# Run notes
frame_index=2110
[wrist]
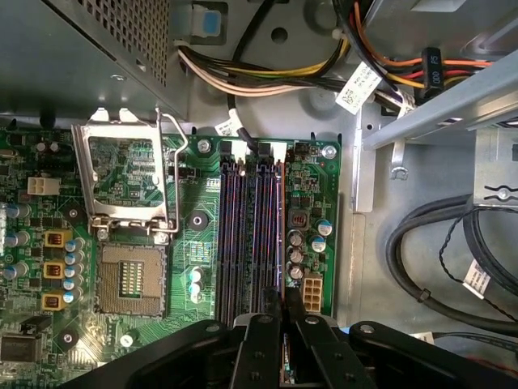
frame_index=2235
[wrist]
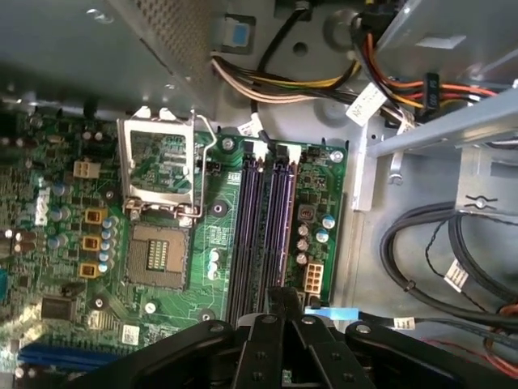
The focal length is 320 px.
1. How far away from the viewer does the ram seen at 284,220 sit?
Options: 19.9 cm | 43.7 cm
19.9 cm
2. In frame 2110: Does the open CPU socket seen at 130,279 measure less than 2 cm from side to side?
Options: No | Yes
No
